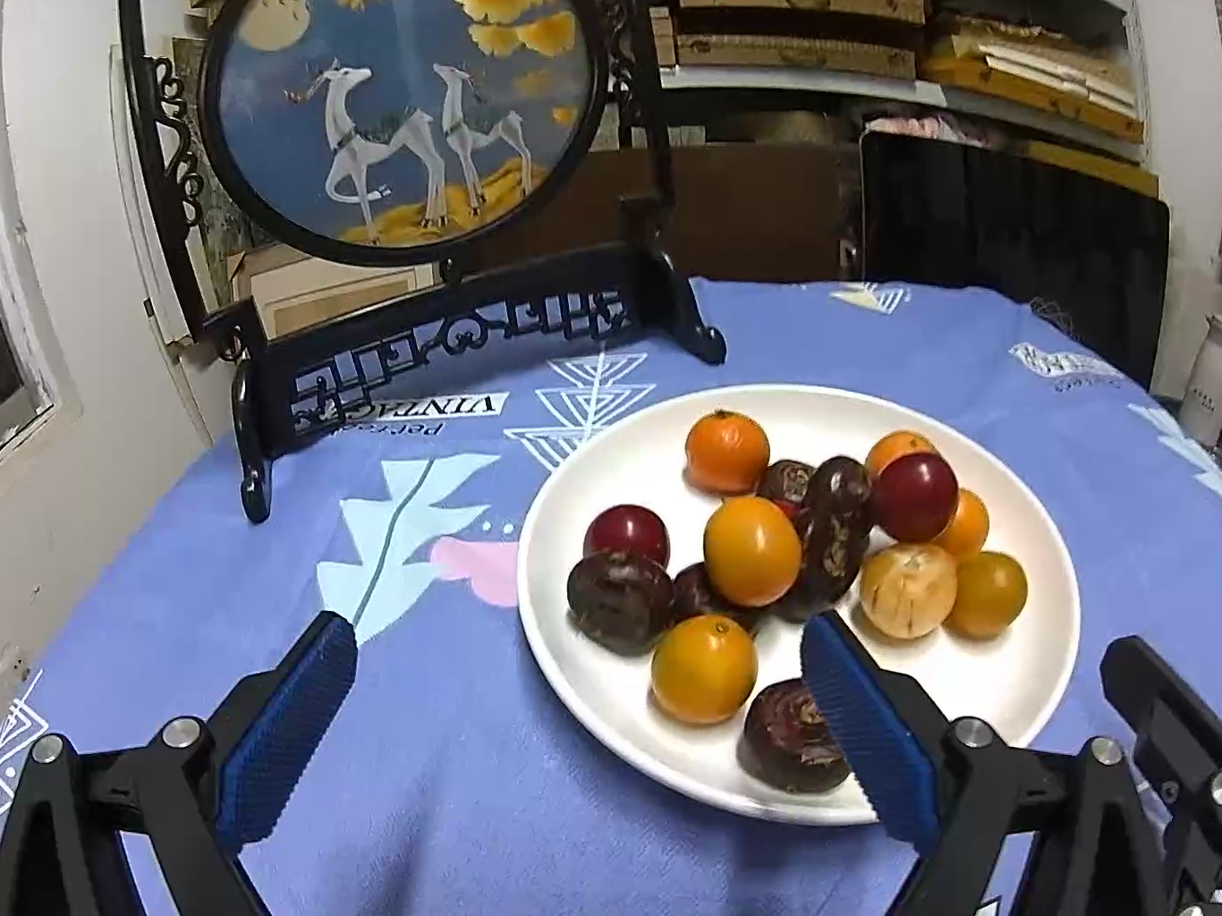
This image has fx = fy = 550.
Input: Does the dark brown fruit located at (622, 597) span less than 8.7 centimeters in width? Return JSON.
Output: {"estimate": true}
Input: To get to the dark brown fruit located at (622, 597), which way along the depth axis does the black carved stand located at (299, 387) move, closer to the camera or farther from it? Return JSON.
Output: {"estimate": "closer"}
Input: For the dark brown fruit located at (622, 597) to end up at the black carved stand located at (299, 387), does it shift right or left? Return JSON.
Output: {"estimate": "left"}
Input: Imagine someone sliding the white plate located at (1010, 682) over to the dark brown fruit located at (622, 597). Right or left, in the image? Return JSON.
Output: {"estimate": "left"}
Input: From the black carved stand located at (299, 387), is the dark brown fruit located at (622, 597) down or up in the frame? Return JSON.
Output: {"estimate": "down"}
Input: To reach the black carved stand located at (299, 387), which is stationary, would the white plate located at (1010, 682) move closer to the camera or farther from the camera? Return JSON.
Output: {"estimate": "farther"}
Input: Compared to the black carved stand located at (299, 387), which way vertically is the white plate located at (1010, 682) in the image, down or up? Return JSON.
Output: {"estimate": "down"}
